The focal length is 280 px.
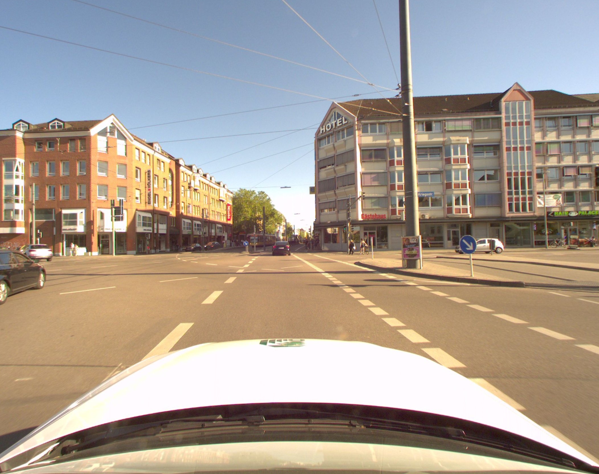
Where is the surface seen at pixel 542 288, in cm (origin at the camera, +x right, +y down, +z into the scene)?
(636, 133, 784)

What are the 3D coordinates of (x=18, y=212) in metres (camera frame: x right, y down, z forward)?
(-37.96, -3.24, 34.42)

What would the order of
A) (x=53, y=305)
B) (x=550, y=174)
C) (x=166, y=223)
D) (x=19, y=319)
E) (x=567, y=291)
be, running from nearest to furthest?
(x=19, y=319) → (x=53, y=305) → (x=567, y=291) → (x=550, y=174) → (x=166, y=223)

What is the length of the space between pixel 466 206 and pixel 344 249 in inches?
595

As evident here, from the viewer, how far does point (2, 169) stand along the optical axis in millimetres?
34054

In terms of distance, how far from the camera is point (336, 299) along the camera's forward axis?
261 inches

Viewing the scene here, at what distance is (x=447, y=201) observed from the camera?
4078cm

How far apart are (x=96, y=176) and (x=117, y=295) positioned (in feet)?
124

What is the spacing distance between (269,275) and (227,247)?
43967 millimetres

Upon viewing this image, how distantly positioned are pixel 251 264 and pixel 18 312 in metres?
12.3

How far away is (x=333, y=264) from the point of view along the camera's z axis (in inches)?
621

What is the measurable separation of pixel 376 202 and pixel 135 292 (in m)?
30.9

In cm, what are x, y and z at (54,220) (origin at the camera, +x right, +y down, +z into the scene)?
(-3327, -216, 3487)

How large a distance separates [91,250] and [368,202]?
37.0m

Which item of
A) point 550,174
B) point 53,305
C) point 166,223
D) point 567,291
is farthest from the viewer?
point 166,223

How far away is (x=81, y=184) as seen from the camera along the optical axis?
3521 centimetres

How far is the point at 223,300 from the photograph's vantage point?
21.9ft

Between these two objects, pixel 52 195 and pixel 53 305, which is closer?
pixel 53 305

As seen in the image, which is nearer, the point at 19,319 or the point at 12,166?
the point at 19,319

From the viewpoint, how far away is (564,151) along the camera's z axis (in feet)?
116

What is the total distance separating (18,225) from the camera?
1352 inches

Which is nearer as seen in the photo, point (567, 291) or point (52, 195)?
point (567, 291)

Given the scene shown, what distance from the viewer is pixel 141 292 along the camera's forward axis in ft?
26.1
